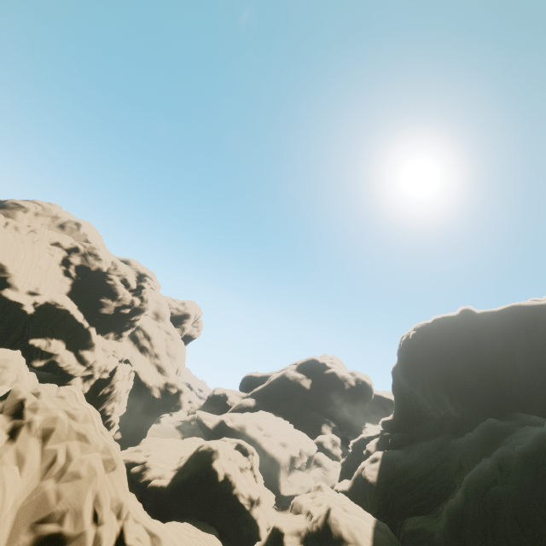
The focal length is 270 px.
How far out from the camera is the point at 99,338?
52.4 metres

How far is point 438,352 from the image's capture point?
4847 centimetres

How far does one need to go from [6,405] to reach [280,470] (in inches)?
2835

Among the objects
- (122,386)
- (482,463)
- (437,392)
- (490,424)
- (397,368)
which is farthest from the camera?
(397,368)

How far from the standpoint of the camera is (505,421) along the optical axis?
3594 cm

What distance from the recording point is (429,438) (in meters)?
46.8

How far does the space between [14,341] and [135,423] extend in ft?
123

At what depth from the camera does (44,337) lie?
44562mm

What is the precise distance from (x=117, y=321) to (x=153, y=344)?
25.4 metres

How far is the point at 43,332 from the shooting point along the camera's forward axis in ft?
147

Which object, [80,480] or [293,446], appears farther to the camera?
[293,446]

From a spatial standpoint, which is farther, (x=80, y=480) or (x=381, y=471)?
(x=381, y=471)

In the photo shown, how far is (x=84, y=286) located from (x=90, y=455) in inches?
2020

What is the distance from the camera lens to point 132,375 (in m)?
63.2

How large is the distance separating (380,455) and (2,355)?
2212 inches

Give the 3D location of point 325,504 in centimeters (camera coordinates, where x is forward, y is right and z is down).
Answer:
(3469, 667, 2943)

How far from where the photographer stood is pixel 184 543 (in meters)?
13.9

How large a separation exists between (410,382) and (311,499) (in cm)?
2893

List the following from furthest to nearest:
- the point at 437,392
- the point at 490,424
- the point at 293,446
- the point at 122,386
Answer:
the point at 293,446 → the point at 122,386 → the point at 437,392 → the point at 490,424

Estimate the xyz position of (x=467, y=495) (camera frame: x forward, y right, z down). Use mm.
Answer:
(27109, 19273, 22069)

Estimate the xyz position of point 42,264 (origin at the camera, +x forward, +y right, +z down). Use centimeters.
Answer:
(4712, -3984, -155)

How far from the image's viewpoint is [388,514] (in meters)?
37.4

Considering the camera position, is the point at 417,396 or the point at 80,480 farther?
the point at 417,396
